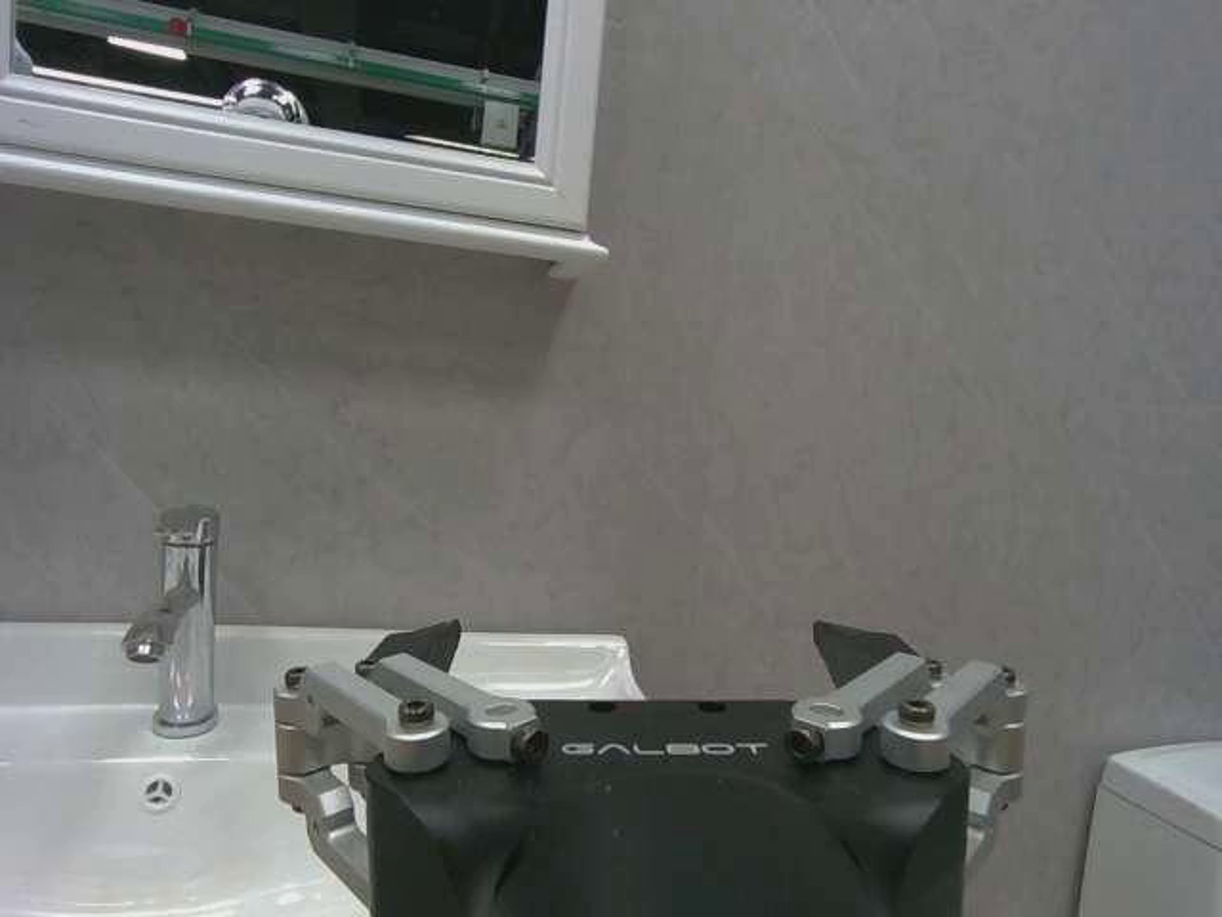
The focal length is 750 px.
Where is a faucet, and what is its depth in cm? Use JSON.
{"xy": [167, 631], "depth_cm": 54.1}
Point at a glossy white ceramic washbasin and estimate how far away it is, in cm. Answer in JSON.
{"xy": [128, 820], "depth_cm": 57.9}
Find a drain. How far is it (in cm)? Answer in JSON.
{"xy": [159, 788], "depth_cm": 58.7}
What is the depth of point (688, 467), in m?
0.812
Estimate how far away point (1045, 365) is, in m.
0.913
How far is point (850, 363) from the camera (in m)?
0.848
